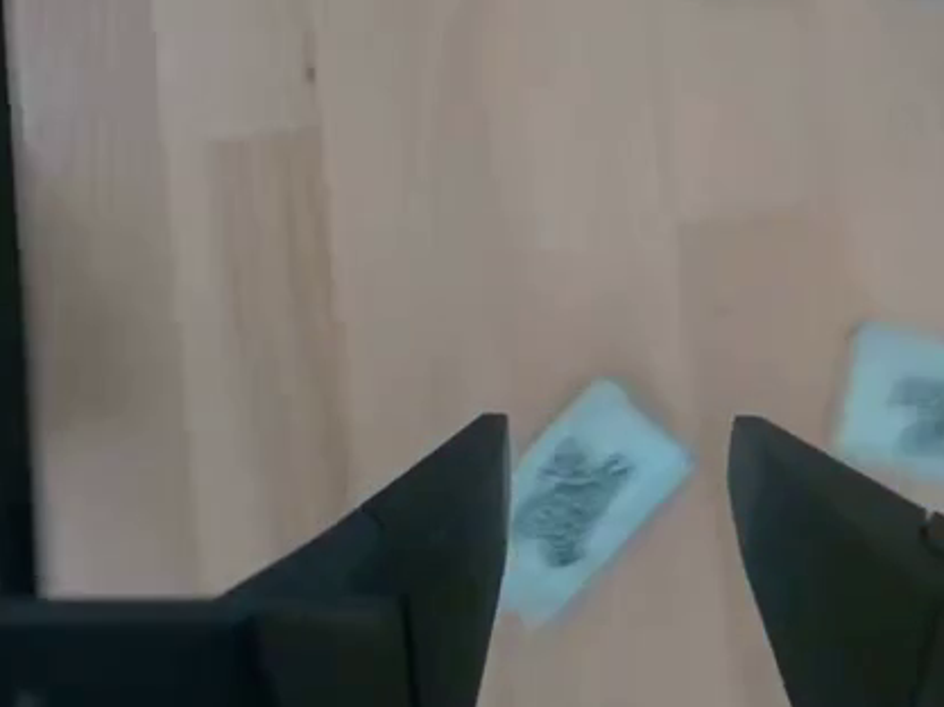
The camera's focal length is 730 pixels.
Are you pointing at the sachet at column 589, row 488 closely enough that the miss is under 2 centimeters?
=> No.
